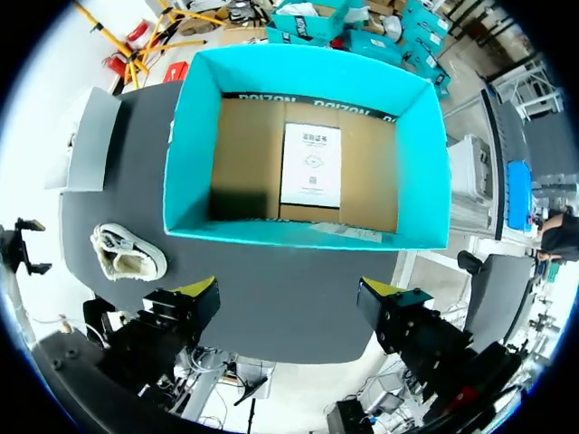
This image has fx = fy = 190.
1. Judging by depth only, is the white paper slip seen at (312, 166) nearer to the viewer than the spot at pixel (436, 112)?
No
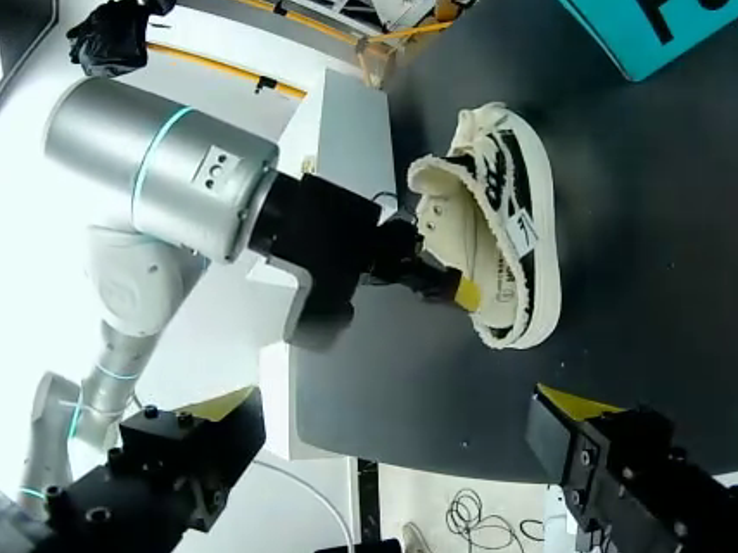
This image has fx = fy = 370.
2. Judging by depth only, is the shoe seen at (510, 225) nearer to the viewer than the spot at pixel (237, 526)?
Yes
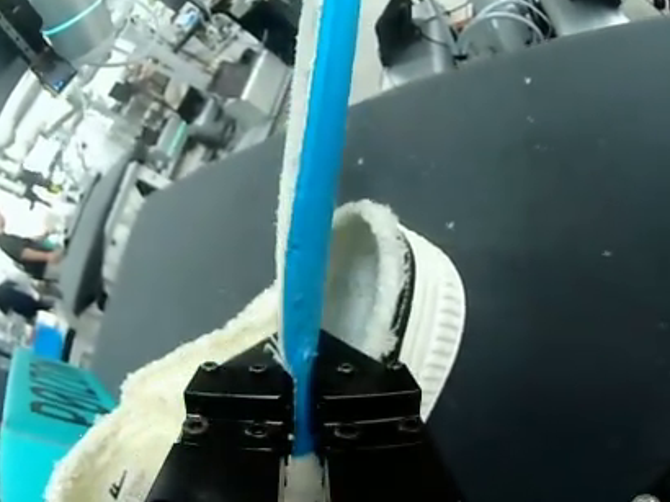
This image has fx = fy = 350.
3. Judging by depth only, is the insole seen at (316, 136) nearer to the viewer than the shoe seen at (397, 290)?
Yes
